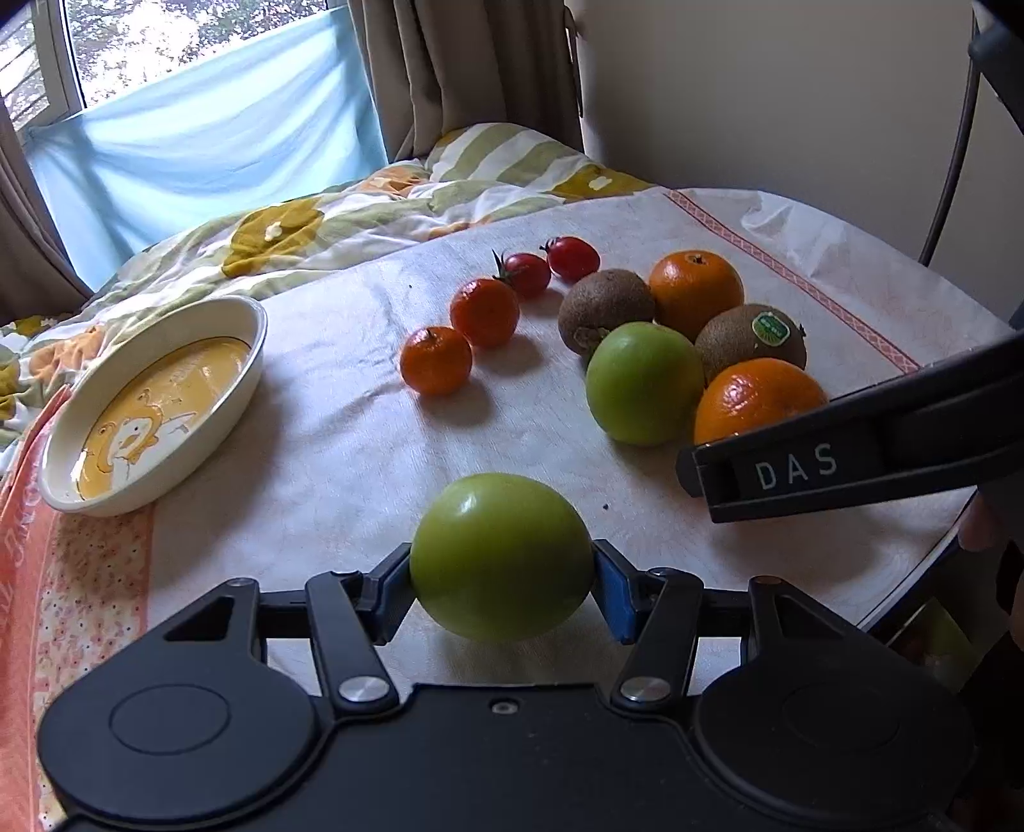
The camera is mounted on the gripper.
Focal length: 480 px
Query: Is the breadth of the green apple located at (503, 559) smaller than 77 millimeters? (Y/N)
Result: Y.
Query: Which of the light-blue sheet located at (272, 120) and the green apple located at (503, 559) is at the greater distance from the camera? Reply in plain English.
Result: I'd go with the light-blue sheet.
Query: Between the bowl located at (154, 408) and the plain kiwi located at (609, 299), what's the distance (mm)? Reply in plain English.
Result: I'd say 306 millimeters.
